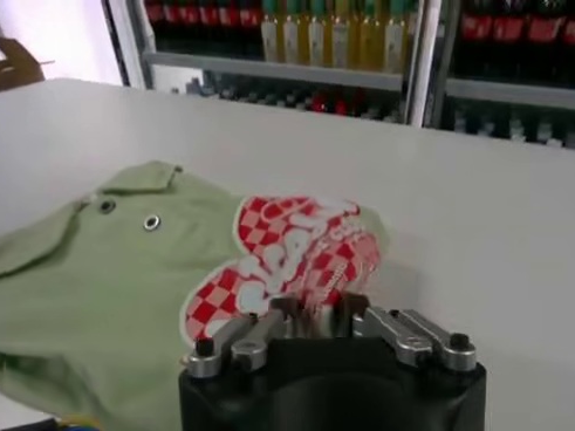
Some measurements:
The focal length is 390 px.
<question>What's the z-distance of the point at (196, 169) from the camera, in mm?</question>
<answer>469 mm</answer>
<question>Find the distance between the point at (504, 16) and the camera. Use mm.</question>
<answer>843 mm</answer>
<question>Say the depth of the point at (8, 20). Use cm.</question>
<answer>256.4 cm</answer>
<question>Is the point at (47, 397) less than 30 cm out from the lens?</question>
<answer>yes</answer>
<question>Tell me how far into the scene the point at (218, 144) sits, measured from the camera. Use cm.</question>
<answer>52.2 cm</answer>
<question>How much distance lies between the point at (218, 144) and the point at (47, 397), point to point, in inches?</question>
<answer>14.0 in</answer>
